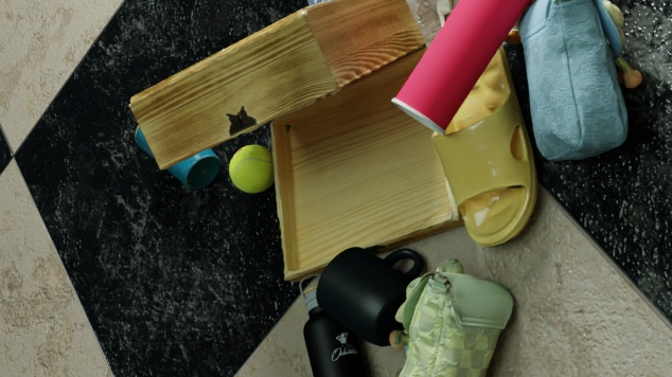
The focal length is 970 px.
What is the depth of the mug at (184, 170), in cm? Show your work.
Edges: (135, 142), (221, 167)
True span ≈ 13.0 cm
Apparent span = √((221 - 135)² + (167 - 142)²) = 90 px
Distance = focal length × true span / apparent span = 970 × 13.0 / 90 = 140.1 cm
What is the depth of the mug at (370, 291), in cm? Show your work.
Edges: (322, 271), (424, 271)
True span ≈ 11.8 cm
Apparent span = 424 - 322 = 102 px
Distance = focal length × true span / apparent span = 970 × 11.8 / 102 = 112.2 cm
